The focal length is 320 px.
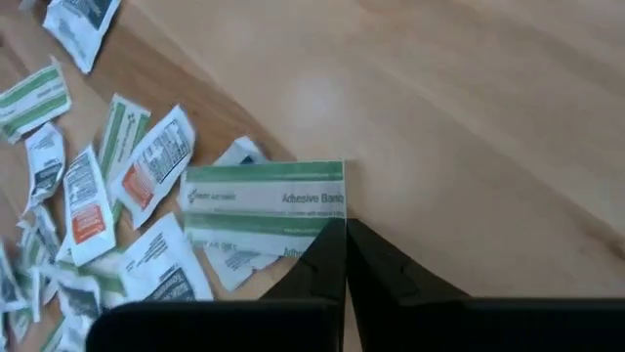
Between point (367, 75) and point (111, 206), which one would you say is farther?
point (111, 206)

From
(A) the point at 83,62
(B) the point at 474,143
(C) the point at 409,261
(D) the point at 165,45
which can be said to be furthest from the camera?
(A) the point at 83,62

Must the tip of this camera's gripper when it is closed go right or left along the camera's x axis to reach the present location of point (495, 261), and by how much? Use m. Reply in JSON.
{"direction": "right", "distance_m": 0.042}

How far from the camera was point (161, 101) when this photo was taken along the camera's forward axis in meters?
0.157

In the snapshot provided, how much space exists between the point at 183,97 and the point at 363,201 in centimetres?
10.1

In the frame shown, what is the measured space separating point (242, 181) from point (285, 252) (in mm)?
35

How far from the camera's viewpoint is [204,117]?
143mm

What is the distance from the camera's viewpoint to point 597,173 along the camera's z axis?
0.268ft

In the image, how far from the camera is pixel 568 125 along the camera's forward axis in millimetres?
85

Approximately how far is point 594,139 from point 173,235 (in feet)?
0.528

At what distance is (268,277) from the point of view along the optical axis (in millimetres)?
127

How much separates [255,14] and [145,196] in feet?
0.334

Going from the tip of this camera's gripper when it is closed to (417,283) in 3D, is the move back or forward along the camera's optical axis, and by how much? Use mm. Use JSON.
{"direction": "back", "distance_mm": 47}

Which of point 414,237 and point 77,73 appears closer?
point 414,237

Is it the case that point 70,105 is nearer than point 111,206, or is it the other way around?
point 111,206

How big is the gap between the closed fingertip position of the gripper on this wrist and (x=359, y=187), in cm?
1.5

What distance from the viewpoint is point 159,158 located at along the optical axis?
15.4cm

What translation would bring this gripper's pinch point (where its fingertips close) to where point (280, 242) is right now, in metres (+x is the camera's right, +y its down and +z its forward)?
(-0.025, 0.007, 0.013)

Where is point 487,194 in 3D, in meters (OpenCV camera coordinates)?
(0.050, 0.005, 0.093)

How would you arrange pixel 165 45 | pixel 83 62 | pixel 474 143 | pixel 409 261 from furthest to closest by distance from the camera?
pixel 83 62 > pixel 165 45 > pixel 474 143 > pixel 409 261

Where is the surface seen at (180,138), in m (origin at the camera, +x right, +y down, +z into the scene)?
(-0.065, -0.018, 0.149)

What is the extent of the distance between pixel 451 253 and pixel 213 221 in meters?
0.096

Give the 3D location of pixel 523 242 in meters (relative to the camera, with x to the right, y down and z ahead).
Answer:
(0.058, 0.019, 0.089)

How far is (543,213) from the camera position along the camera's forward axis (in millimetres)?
87

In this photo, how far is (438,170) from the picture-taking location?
0.099 m

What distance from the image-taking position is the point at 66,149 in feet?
0.635
